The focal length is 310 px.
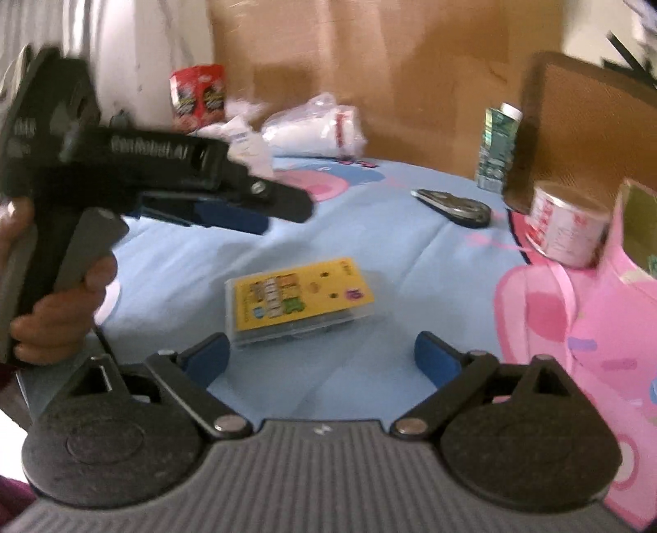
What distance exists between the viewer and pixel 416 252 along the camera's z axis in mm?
230

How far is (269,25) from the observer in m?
0.489

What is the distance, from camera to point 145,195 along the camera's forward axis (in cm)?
10.6

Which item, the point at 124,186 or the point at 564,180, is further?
the point at 564,180

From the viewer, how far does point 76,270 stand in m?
0.109

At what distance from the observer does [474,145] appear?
1.401ft

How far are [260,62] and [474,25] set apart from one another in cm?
44.3

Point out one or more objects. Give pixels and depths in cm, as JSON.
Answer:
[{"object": "hard yellow card box", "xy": [302, 297], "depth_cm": 16.9}, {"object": "soft white bag", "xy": [316, 125], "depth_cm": 43.6}]

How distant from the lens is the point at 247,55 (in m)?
0.557

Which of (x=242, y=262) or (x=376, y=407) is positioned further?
(x=242, y=262)

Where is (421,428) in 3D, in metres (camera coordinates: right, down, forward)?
(0.020, 0.034, 0.055)

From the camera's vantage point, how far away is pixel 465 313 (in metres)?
0.172

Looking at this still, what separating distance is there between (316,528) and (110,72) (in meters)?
1.074

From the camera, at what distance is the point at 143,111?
0.641 meters

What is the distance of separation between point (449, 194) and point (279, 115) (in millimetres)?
322

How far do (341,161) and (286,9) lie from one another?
36.8cm

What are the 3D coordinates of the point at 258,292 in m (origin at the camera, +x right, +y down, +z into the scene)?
(-0.037, 0.015, 0.175)

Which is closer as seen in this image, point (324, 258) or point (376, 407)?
point (376, 407)
